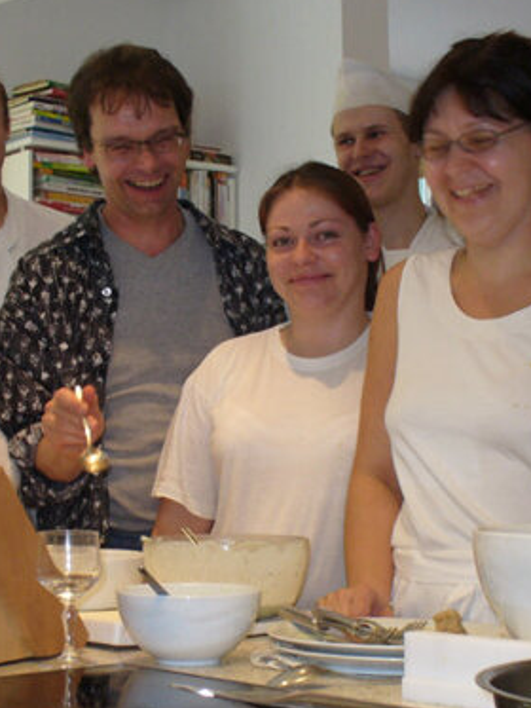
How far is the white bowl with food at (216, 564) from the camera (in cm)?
163.7
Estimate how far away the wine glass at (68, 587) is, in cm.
142.5
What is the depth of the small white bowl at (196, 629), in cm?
139.1
